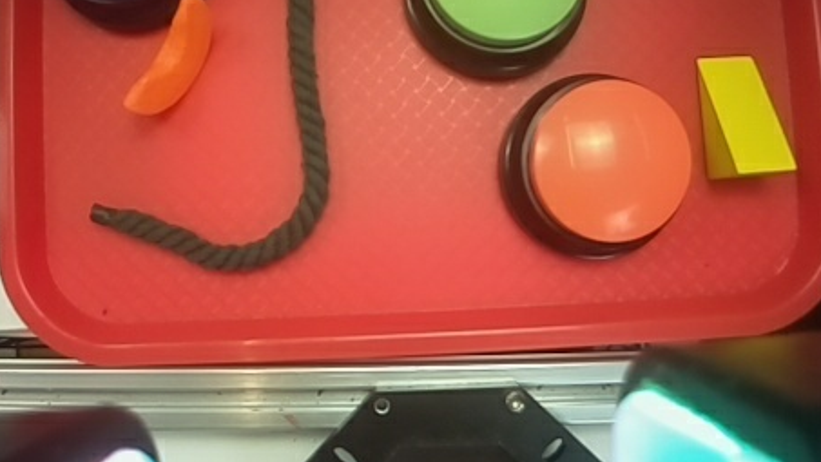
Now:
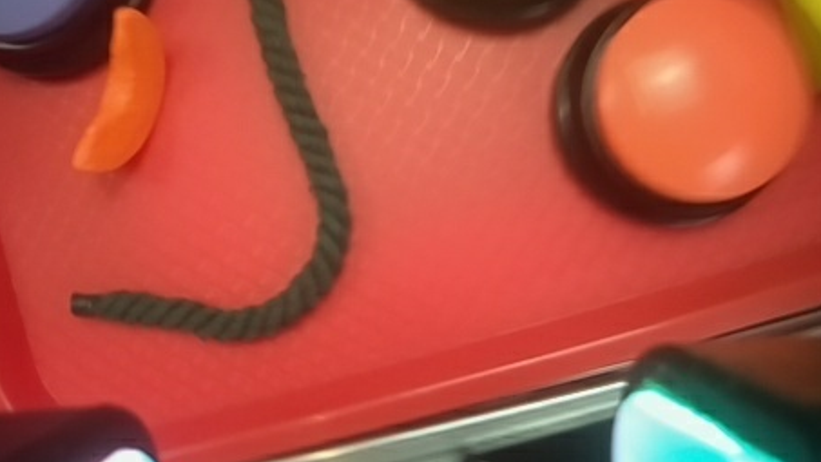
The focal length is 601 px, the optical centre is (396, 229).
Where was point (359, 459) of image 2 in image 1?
[287, 380]
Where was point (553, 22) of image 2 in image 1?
[518, 80]
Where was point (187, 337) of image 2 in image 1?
[177, 259]
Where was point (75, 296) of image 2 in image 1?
[95, 206]
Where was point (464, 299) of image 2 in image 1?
[402, 278]
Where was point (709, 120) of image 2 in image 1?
[612, 180]
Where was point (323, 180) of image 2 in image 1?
[313, 160]
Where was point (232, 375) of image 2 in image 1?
[206, 297]
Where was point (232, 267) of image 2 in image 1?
[226, 212]
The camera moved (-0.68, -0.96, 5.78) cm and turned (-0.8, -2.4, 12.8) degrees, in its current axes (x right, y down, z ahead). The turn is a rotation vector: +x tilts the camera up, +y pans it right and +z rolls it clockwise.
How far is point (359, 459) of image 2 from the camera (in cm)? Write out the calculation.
Same point in image 1: (287, 380)
Lens distortion: small
With the camera's turn undone = (287, 380) rotated by (0.8, 2.4, -12.8) degrees = (348, 388)
Parallax in y = 388 − 459 = -71 px
Pixels from centre = 388 − 229 = 159 px
Depth = (focal length × move down − pixels from centre × move ahead) / parallax = (601 × (-0.96) − 159 × 5.78) / (-71) = (-576.96 − 919.02) / (-71) = -1495.98 / (-71) = 21.1 cm
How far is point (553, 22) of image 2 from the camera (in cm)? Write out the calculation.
Same point in image 1: (518, 80)
Lens distortion: small
With the camera's turn undone = (518, 80) rotated by (0.8, 2.4, -12.8) degrees = (507, 43)
Parallax in x = 507 − 553 = -46 px
Pixels from centre = 507 − 396 = 111 px
Depth = (focal length × move right − pixels from centre × move ahead) / parallax = (601 × (-0.68) − 111 × 5.78) / (-46) = (-408.68 − 641.58) / (-46) = -1050.26 / (-46) = 22.8 cm
